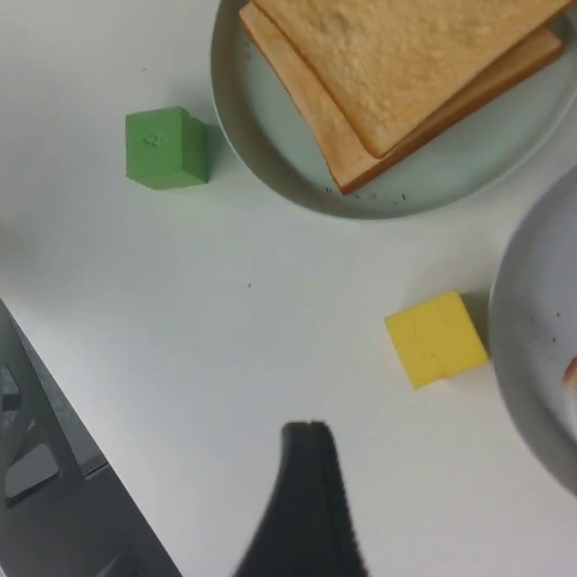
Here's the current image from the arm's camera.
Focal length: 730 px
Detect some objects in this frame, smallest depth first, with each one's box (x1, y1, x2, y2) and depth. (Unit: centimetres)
- yellow cube: [385, 291, 488, 389]; 32.8 cm
- toasted bread slice: [253, 0, 572, 158]; 33.5 cm
- toasted bread slice: [240, 3, 563, 194]; 36.3 cm
- green cube: [126, 107, 208, 190]; 38.7 cm

